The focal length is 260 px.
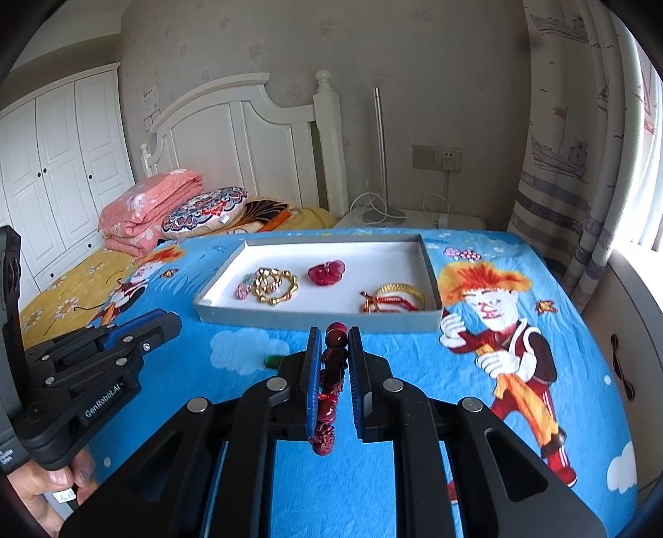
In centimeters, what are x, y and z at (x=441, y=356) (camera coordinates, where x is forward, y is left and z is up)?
(22.4, -10.6, -8.1)

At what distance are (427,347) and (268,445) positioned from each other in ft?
0.72

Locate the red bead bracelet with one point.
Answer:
(331, 383)

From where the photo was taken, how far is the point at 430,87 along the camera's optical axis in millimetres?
640

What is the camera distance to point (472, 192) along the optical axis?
779 millimetres

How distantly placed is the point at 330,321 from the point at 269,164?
95.5cm

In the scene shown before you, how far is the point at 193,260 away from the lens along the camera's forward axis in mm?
430

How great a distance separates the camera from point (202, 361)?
24.7 cm

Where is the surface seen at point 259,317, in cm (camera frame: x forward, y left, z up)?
(27.1, 8.2, -4.8)

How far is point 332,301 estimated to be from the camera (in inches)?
12.09

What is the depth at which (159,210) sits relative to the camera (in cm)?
97.8

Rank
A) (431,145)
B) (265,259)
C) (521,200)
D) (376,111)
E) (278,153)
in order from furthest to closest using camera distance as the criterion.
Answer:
(278,153)
(431,145)
(376,111)
(521,200)
(265,259)

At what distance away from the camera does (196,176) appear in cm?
114.1

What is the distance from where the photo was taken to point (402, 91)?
0.69 meters

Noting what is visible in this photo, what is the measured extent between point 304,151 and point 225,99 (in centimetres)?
49.3

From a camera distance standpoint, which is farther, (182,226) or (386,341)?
(182,226)

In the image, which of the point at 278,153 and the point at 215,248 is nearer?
the point at 215,248

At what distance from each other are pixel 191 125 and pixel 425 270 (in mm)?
1391
